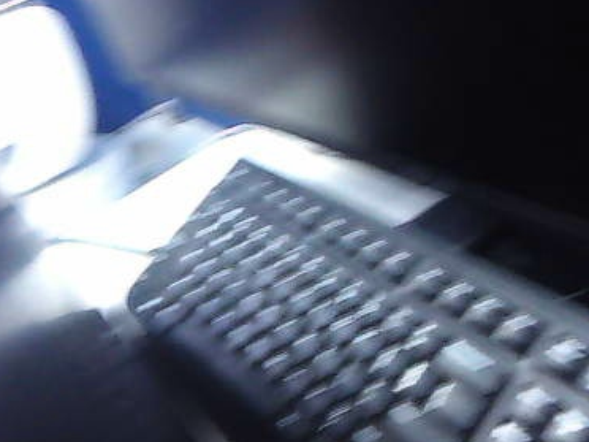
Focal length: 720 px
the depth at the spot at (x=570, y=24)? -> 201 millimetres
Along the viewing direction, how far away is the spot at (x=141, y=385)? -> 419 millimetres
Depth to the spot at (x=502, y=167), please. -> 270 millimetres
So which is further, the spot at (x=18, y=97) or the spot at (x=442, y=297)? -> The spot at (x=18, y=97)
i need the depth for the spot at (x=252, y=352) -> 403 millimetres
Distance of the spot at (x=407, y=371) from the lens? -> 353 millimetres
